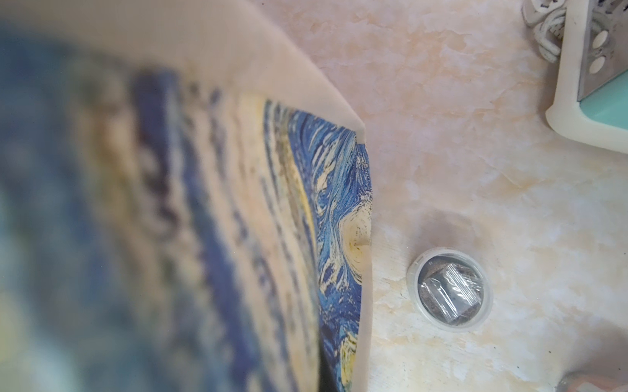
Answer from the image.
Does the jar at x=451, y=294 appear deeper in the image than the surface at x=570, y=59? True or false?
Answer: false
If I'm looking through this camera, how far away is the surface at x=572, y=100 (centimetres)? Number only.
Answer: 29.0
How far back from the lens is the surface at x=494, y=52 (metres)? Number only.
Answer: 0.359
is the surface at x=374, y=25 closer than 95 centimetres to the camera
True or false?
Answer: true
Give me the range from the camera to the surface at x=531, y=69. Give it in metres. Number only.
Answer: 0.346
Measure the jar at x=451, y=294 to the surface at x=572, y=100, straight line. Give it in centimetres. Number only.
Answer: 24.1
